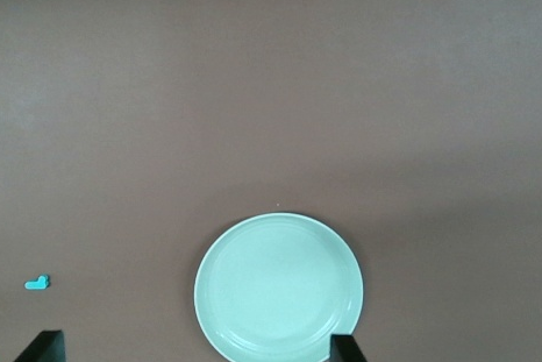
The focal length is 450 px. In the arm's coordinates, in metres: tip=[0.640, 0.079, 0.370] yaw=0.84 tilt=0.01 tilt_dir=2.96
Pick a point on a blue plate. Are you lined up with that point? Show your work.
Blue plate: at (278, 285)
Spot straight below the gripper: (220, 197)
Error right in the image ≈ 0.068 m
Error up in the image ≈ -0.109 m
Image right, in the arm's axes = (cos(yaw), sin(yaw)) = (cos(0.84), sin(0.84)) = (0.667, 0.745)
Image up, in the arm's axes = (-sin(yaw), cos(yaw)) = (-0.745, 0.667)
Move = error right × image right + error up × image up = 0.068 × (0.667, 0.745) + (-0.109) × (-0.745, 0.667) = (0.127, -0.022) m
Target = tip + move = (0.640, 0.079) + (0.127, -0.022) = (0.767, 0.057) m
Length of the move = √(0.127² + (-0.022)²) = 0.129 m
Lined up (within 0.02 m)? 0.129 ≥ 0.02, so no
